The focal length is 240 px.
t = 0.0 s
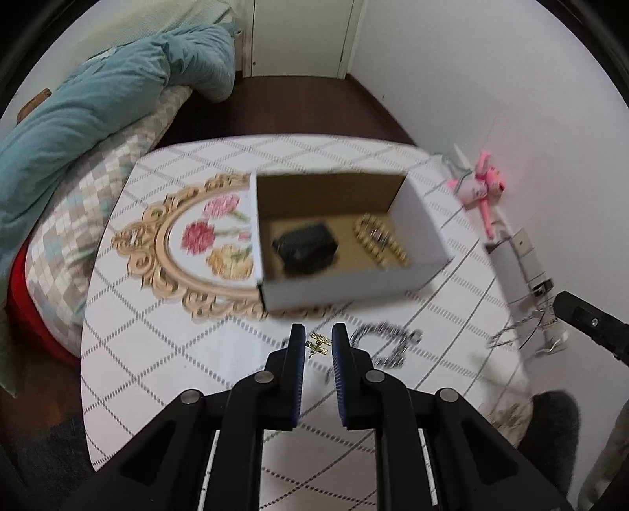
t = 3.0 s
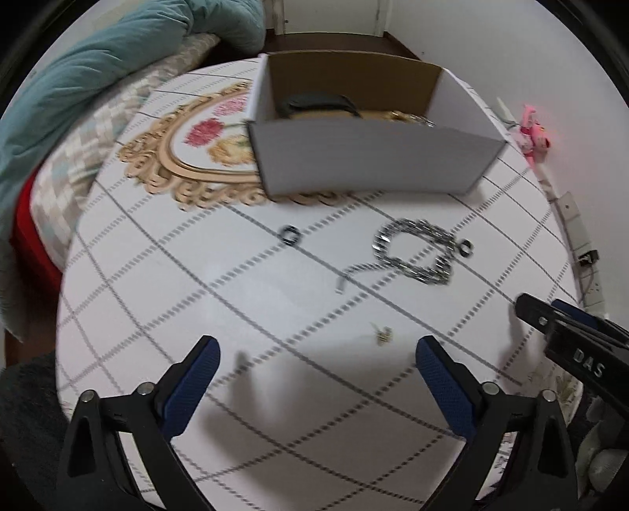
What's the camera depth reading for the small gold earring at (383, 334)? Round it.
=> 0.14m or so.
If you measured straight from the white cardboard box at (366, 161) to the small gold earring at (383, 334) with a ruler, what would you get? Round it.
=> 0.11m or so.
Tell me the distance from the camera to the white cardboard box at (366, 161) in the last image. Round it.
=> That's 0.15m.
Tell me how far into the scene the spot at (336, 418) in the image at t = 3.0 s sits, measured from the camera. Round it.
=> Maybe 0.13m.
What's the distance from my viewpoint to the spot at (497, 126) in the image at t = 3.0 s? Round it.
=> Looks like 0.12m.
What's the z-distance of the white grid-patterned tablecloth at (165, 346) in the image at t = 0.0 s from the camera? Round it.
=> 0.20m from the camera.
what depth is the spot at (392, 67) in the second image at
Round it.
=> It's about 0.16m away.
